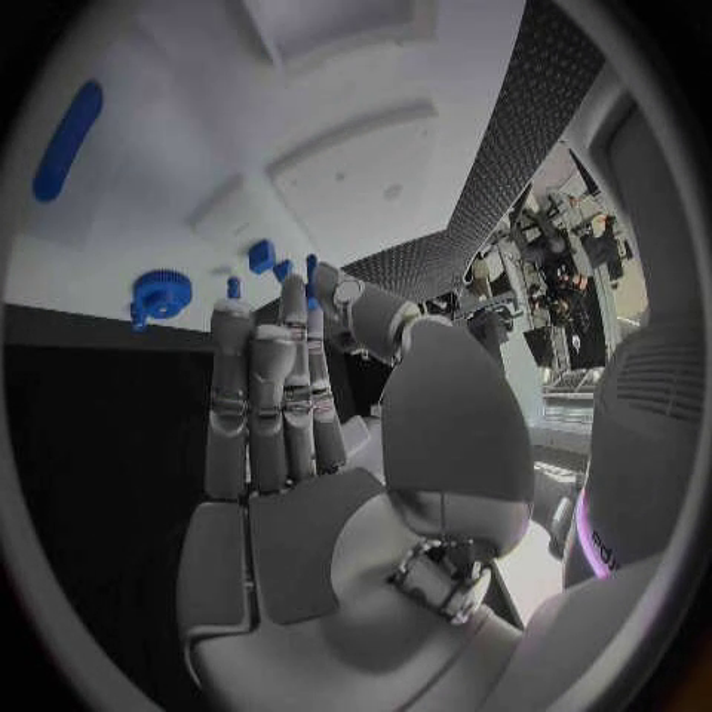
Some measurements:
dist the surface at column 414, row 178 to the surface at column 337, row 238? 8.9 cm
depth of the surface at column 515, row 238 162.9 cm
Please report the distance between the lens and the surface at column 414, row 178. 13.5 cm
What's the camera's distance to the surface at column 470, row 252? 33.2 cm
